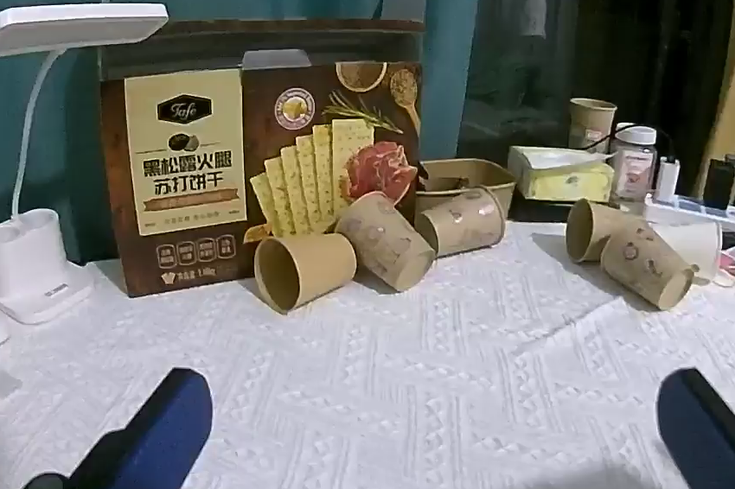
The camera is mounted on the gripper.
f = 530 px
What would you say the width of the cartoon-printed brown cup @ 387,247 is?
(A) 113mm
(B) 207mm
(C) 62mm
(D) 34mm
C
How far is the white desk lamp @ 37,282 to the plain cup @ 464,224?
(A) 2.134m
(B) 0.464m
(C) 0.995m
B
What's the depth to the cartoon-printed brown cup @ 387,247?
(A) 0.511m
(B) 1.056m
A
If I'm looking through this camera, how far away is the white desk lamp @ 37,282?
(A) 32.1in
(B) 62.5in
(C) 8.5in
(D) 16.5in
D
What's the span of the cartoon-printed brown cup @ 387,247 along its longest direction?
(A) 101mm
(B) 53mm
A
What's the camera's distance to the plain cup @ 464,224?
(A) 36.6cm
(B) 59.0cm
B
